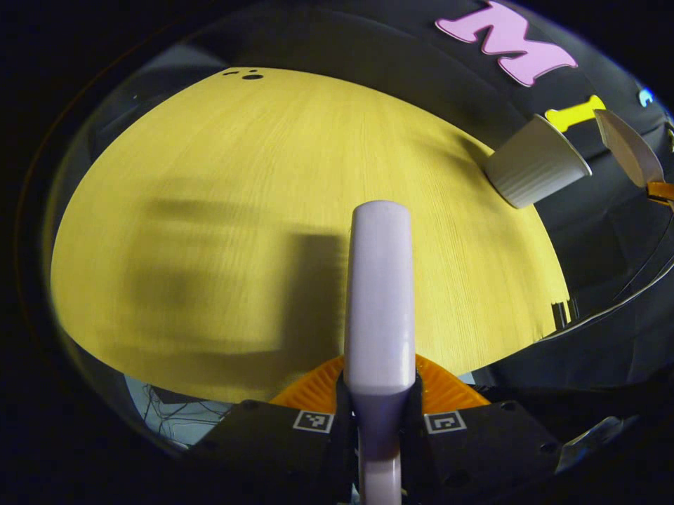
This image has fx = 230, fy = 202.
Question: How far is pixel 260,113 from me, looking through this camera (meters)?
Answer: 0.245

Question: Quick one: depth of the yellow desktop at 243,210 (meters)?
Answer: 0.184

Question: Depth to pixel 439,283, please. (Unit: meters)
Answer: 0.221

Question: Hey, which is nearer the camera, pixel 385,204 or the broom at 380,294?
Answer: broom at 380,294

Question: Which is the closer of the two, pixel 359,342 or pixel 439,200?
Answer: pixel 359,342

